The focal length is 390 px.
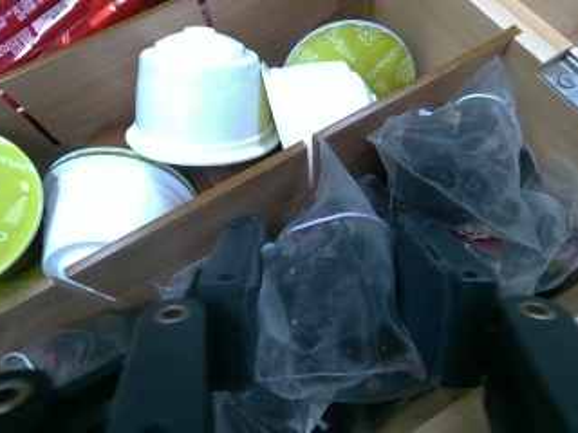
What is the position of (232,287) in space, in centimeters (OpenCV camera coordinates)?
(-1.0, 1.2, 6.8)

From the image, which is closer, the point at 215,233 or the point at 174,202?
the point at 215,233

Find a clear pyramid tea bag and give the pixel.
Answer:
[329, 298]

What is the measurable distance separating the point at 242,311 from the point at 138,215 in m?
0.065

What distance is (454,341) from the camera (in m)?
0.069

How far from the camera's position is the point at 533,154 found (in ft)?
0.392

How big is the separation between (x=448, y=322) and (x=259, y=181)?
57 millimetres

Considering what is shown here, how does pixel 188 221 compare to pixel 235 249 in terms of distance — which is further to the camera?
pixel 188 221

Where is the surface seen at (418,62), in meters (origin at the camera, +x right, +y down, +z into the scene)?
(0.049, -0.059, 0.148)

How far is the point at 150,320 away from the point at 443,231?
0.215ft

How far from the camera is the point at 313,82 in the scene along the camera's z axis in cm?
12.4

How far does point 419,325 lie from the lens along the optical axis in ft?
0.254

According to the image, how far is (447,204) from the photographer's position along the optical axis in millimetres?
103

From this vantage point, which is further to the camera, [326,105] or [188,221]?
[326,105]

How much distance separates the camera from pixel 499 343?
0.063 metres

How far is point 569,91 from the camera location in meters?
0.106

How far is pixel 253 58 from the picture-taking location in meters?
0.123

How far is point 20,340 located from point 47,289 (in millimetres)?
20
